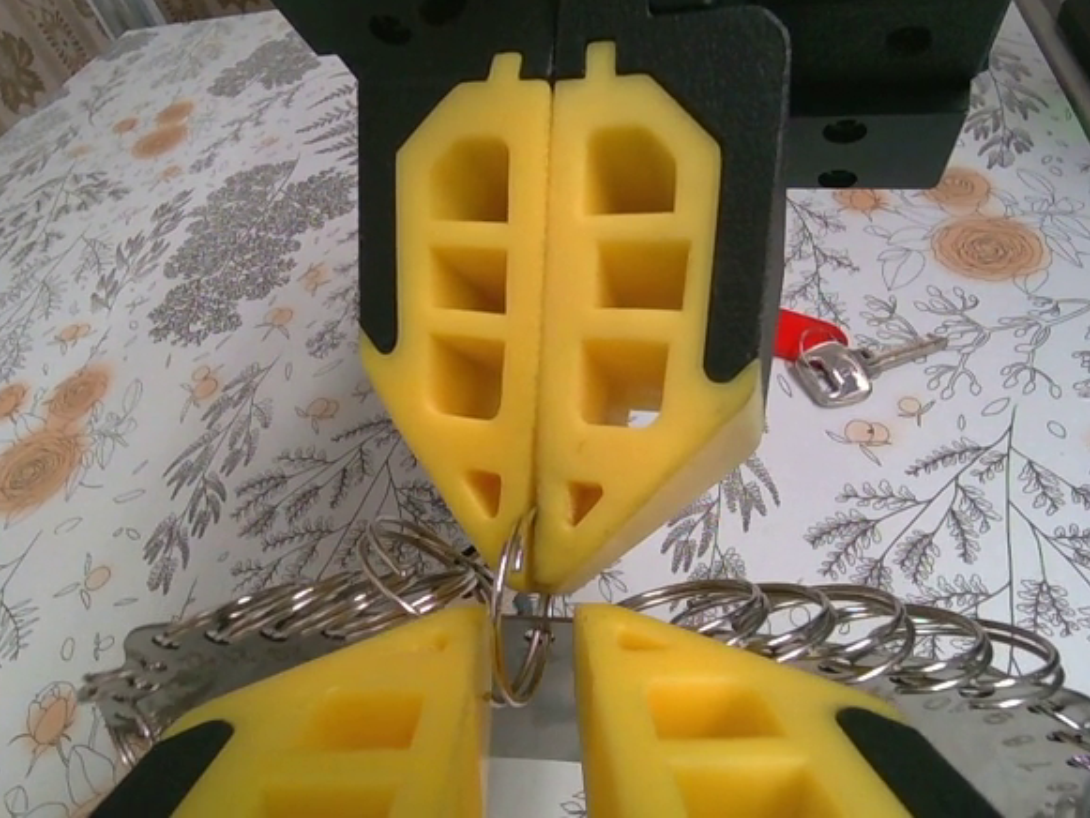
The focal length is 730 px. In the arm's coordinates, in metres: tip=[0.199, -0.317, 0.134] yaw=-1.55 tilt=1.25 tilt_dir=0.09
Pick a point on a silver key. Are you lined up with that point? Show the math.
Silver key: pixel (835, 372)
Going straight down, the gripper lands: below the picture
Offset right in the picture ≈ 0.087 m
Offset up in the picture ≈ 0.136 m
Picture right, in the arm's axes = (cos(yaw), sin(yaw)) = (cos(-1.55), sin(-1.55)) = (0.021, -1.000)
Picture up, in the arm's axes = (-sin(yaw), cos(yaw)) = (1.000, 0.021)
Move = offset right · picture right + offset up · picture up = 0.087 · (0.021, -1.000) + 0.136 · (1.000, 0.021) = (0.138, -0.084) m
Goal = tip + move = (0.199, -0.317) + (0.138, -0.084) = (0.337, -0.401) m
Length of the move = √(0.138² + (-0.084)²) = 0.162 m
Lined up (within 0.02 m)? 0.162 ≥ 0.02, so no
